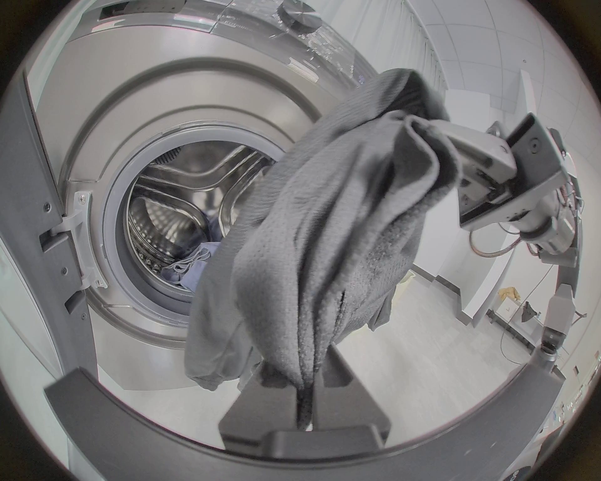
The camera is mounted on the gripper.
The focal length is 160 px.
The distance between the lens and the spot at (434, 290) is 62.3 inches.
The distance between the camera and the spot at (156, 197) comes out to 13.4 inches.
From where the picture was taken, the spot at (418, 315) is about 39.4 inches away.
The image puts the spot at (227, 113) at a depth of 5.6 inches.
The segment joining the spot at (227, 113) and the spot at (418, 315) has a length of 58.6 inches.
In this image, the depth of the spot at (196, 151) is roughly 13.6 inches.
